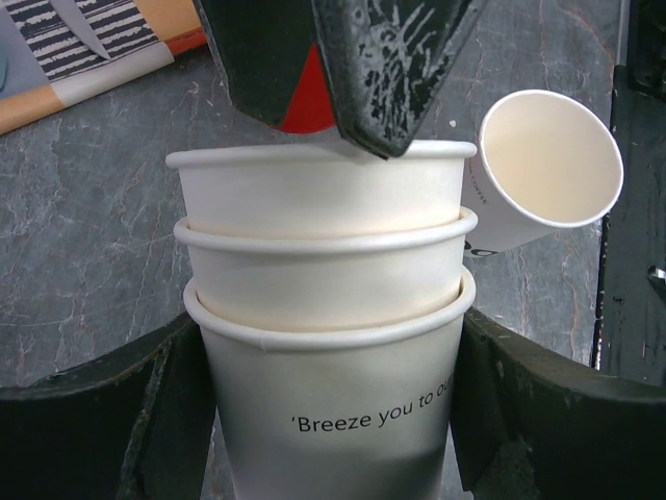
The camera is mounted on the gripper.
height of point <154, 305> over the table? 0.0in
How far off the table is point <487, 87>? 0.0in
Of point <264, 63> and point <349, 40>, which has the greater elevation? point <349, 40>
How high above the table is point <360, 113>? 9.7in
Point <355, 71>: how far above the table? 9.9in
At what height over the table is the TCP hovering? 5.9in
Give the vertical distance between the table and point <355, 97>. 9.8in
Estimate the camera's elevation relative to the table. 11.7in
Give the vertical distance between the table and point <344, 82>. 9.8in
